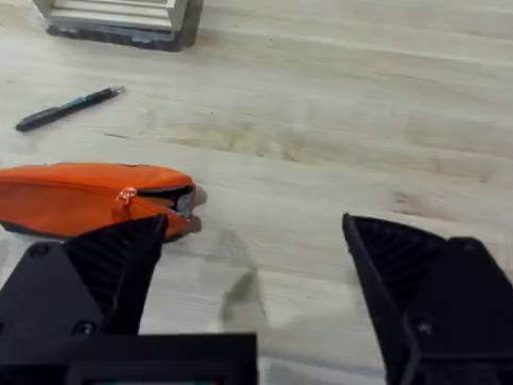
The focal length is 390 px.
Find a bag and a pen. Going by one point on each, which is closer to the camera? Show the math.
Bag: pixel (80, 193), depth: about 38.4 cm
Pen: pixel (71, 107), depth: about 50.7 cm
Comparison: 38.4 < 50.7
Closer to the camera: bag
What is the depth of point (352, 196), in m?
0.467
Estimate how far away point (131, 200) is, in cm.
37.8
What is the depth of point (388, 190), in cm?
46.8
